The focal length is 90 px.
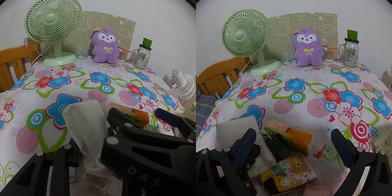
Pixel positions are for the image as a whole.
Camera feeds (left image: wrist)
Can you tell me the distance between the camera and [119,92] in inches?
10.61

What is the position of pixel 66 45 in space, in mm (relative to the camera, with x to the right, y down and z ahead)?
(-187, -321, 468)

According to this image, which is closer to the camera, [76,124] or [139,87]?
[76,124]

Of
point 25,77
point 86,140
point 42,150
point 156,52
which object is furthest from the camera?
point 156,52

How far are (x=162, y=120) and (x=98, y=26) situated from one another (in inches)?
21.43

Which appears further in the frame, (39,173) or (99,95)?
(99,95)

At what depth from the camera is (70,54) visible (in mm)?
434

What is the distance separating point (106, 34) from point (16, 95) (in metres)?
0.477

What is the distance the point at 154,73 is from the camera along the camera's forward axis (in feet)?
1.636

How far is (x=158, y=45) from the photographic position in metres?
0.507

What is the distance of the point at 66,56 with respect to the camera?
413 mm

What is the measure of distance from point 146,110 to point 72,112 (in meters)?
0.219

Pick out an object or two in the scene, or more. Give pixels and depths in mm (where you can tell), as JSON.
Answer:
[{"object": "white cloth", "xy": [87, 125], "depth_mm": 78}, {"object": "tabletop", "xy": [79, 84], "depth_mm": 274}, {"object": "green fan", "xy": [53, 30]}, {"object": "wooden chair", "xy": [2, 68]}, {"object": "white fan", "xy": [183, 85]}, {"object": "glass jar", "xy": [141, 58]}]

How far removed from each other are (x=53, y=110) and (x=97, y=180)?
0.164 metres

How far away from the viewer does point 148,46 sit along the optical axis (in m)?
0.396

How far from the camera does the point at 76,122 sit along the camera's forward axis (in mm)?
76

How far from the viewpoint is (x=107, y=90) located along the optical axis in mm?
268

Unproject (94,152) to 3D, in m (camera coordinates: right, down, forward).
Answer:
(-0.003, 0.049, 0.073)
